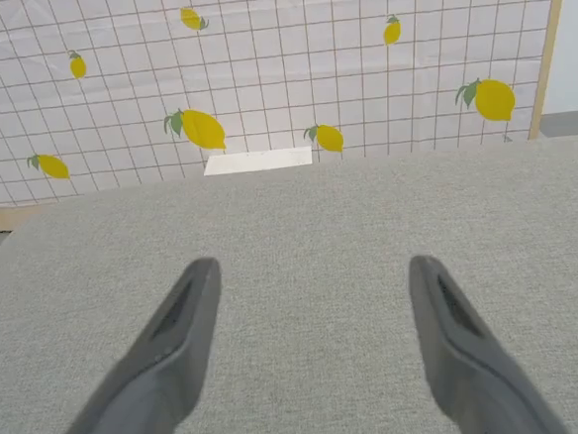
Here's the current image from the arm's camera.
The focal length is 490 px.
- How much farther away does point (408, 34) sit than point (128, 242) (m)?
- 0.480m
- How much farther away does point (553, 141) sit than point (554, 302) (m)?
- 0.209m
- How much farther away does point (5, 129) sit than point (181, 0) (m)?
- 0.135m
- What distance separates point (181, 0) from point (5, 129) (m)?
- 0.464m
